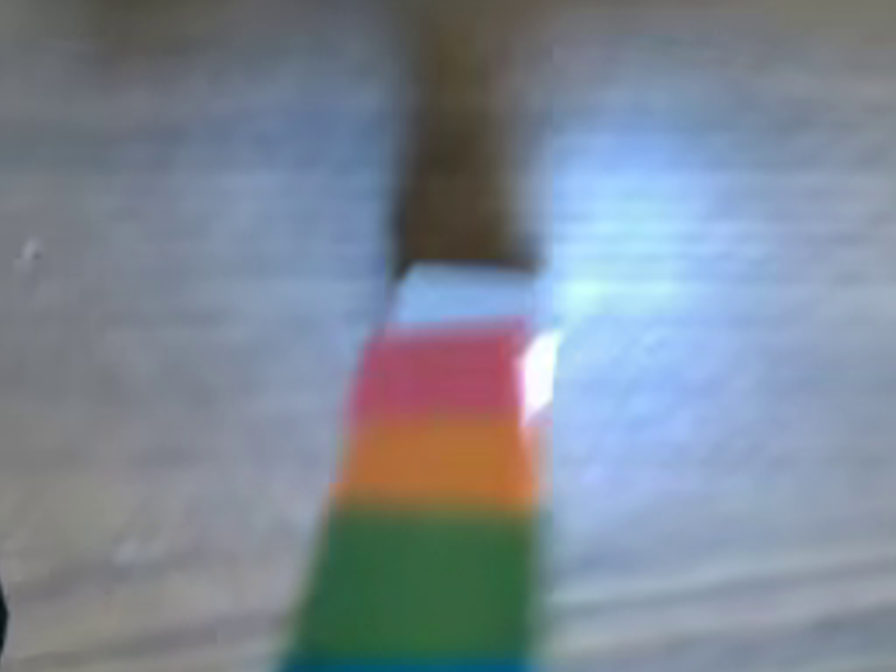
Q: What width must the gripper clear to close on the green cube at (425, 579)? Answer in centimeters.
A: 2.4
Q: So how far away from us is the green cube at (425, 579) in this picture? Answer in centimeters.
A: 12.2
